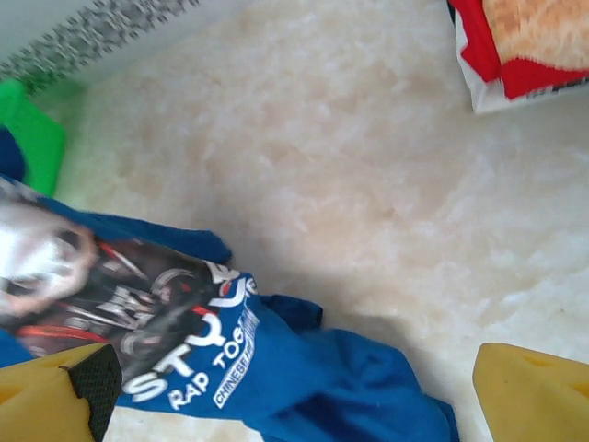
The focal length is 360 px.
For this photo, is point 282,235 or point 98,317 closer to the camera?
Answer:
point 98,317
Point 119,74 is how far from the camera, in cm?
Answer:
61
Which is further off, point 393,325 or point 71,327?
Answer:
point 393,325
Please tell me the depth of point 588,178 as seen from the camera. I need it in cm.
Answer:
26
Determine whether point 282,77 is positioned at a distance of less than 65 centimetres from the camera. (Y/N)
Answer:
Y
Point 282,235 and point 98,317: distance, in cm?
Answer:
18
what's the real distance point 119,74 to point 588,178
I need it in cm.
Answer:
66
